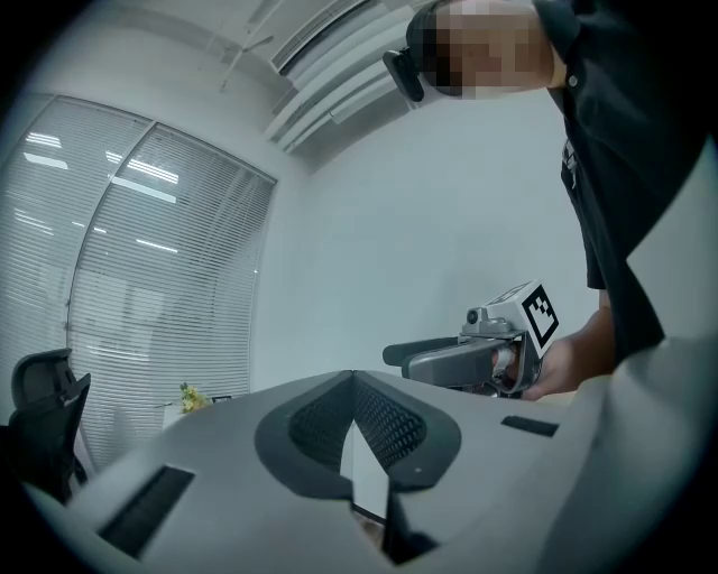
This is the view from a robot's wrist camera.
- point <360, 176> range from camera: 108.9 centimetres
- distance camera to point <351, 276>: 94.0 centimetres
- depth to point <479, 247>: 62.0 centimetres
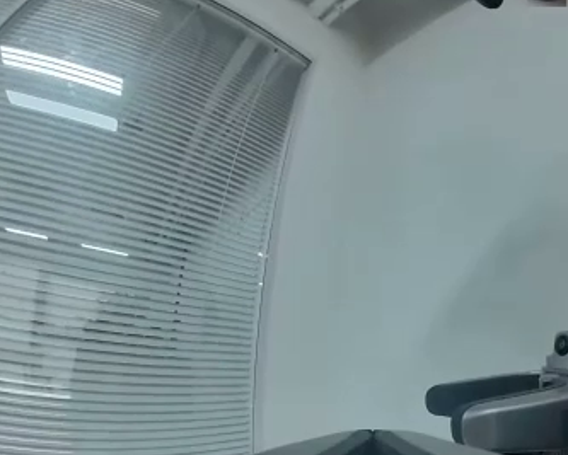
- point <282, 82> range from camera: 111.0 centimetres
- distance camera to point <492, 128>: 60.2 centimetres
- depth to point <185, 362>: 65.0 centimetres
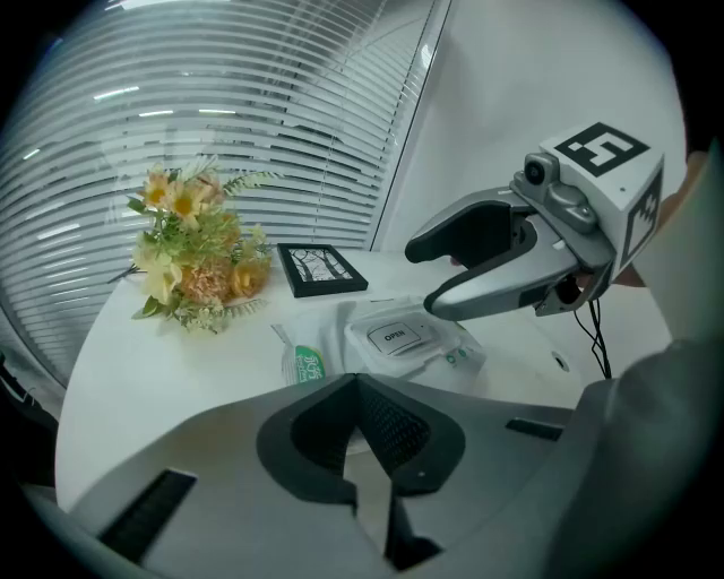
- point <396, 336> range from camera: 13.9 centimetres
- distance camera to point <312, 145>: 26.4 centimetres
- depth to point <358, 136>: 29.5 centimetres
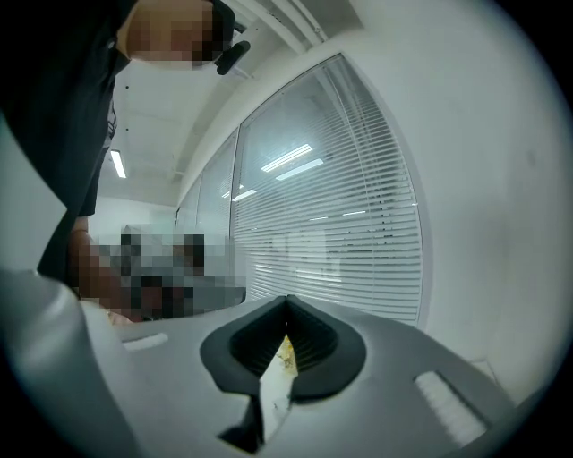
- point <280, 199> range from camera: 72.2 centimetres
- distance camera to point <187, 214>: 244.2 centimetres
- depth to point <236, 175>: 107.8 centimetres
